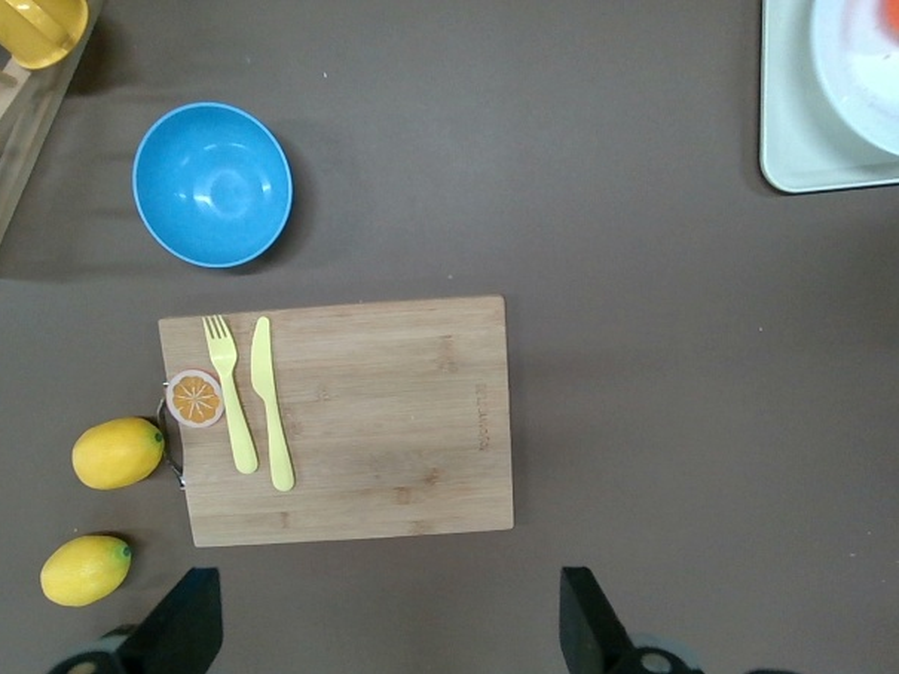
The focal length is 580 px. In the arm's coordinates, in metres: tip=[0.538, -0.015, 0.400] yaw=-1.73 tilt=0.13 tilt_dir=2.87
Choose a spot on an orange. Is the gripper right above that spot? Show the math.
Orange: at (193, 392)
Spot straight below the gripper: (423, 337)
Offset right in the picture ≈ -0.221 m
Offset up in the picture ≈ -0.048 m
Picture right, in the arm's axes = (cos(yaw), sin(yaw)) = (cos(-1.73), sin(-1.73)) = (-0.159, -0.987)
Picture up, in the arm's axes = (-sin(yaw), cos(yaw)) = (0.987, -0.159)
Move = offset right · picture right + offset up · picture up = -0.221 · (-0.159, -0.987) + (-0.048) · (0.987, -0.159) = (-0.012, 0.226) m
Target = tip + move = (0.538, -0.015) + (-0.012, 0.226) = (0.526, 0.211) m
Distance to move = √((-0.012)² + 0.226²) = 0.226 m
Lined up (within 0.02 m)? 0.226 ≥ 0.02, so no
